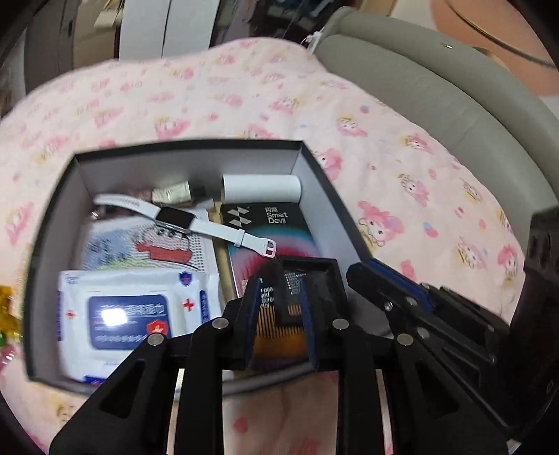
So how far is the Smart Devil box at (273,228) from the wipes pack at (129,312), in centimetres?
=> Just about 17.5 cm.
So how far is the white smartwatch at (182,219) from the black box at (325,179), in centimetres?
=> Just about 16.1 cm.
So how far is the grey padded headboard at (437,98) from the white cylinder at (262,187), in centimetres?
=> Just about 70.3 cm.
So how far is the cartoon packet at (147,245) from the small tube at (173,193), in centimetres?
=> Just about 7.3 cm.
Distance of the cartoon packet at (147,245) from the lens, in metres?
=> 0.193 m from the camera.
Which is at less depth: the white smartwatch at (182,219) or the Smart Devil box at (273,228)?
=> Pretty sure it's the white smartwatch.
